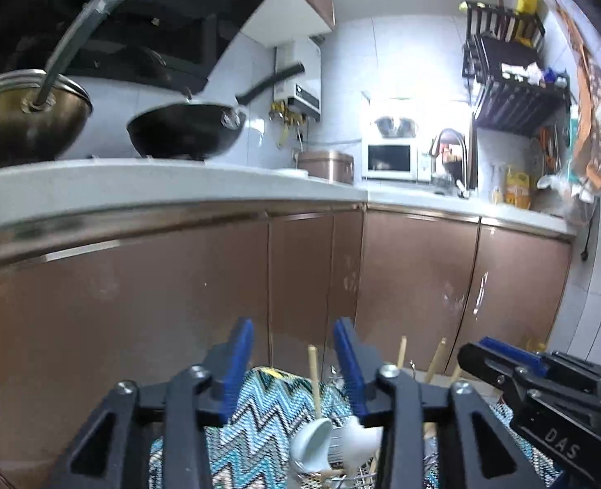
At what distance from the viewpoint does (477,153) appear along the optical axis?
1.098m

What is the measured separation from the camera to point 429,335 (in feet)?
2.849

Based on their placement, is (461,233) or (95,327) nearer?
(95,327)

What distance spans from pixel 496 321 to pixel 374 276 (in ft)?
1.798

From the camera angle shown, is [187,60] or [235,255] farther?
[187,60]

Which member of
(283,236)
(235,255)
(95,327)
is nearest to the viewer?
(95,327)

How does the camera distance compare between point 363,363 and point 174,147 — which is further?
point 174,147

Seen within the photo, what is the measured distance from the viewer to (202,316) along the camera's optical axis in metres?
0.317

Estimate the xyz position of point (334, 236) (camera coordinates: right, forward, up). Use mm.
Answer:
(95, 700, 22)

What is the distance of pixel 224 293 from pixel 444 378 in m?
1.004

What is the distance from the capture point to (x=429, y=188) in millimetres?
1253

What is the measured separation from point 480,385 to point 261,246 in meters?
1.059

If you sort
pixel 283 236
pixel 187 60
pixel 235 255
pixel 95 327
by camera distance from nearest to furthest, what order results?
pixel 95 327 → pixel 235 255 → pixel 283 236 → pixel 187 60

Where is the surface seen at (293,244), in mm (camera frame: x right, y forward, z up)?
(-15, 509, -1)

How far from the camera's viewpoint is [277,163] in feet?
4.427

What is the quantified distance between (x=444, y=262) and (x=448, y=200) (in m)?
0.224

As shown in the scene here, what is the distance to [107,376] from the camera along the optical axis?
18.7cm

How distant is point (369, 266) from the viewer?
3.153 ft

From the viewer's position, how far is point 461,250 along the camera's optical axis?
77.1 cm

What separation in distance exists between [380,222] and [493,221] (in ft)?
1.447

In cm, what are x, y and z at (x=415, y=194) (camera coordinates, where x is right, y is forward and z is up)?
(41.4, 83.3, 18.2)

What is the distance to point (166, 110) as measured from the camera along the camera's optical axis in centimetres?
42.4

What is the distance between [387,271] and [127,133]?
3.459 feet
